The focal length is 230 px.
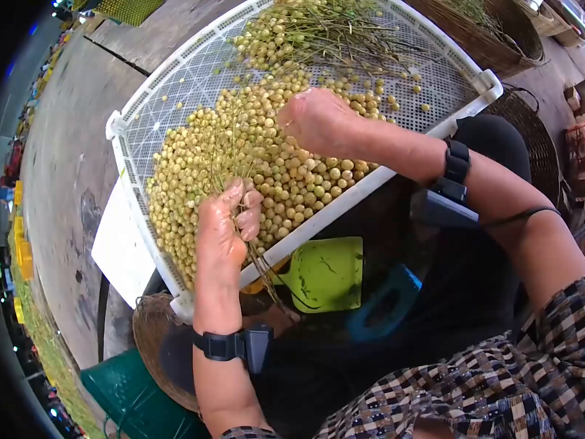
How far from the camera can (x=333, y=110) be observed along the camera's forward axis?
8.34 inches

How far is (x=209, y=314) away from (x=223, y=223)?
10.8 centimetres

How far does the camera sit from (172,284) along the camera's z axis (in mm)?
396

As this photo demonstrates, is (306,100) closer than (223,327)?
Yes

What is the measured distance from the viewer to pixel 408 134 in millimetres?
192

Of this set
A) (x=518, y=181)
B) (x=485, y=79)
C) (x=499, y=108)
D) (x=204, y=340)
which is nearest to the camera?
(x=518, y=181)

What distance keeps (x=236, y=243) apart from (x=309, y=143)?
14.0 centimetres

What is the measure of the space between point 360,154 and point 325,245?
19.66 inches

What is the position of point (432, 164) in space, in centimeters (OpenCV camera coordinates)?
(13.1, -5.4, 18.0)

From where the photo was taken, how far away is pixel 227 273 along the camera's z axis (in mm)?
250

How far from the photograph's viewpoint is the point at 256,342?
24.2cm

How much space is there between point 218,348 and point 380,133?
0.970 ft

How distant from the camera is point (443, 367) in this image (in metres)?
0.16

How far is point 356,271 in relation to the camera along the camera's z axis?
0.66 metres

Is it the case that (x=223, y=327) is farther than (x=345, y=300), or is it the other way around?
(x=345, y=300)

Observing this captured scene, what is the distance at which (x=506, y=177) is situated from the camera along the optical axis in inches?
5.76

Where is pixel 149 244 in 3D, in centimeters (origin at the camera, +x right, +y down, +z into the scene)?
(-30.6, 5.2, 40.7)

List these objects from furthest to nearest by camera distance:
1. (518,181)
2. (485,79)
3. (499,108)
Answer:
(499,108)
(485,79)
(518,181)

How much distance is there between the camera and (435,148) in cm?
17.8

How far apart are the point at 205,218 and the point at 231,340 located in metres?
0.15

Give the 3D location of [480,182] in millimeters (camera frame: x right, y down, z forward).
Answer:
(178, -37, 157)

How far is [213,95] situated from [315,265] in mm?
559
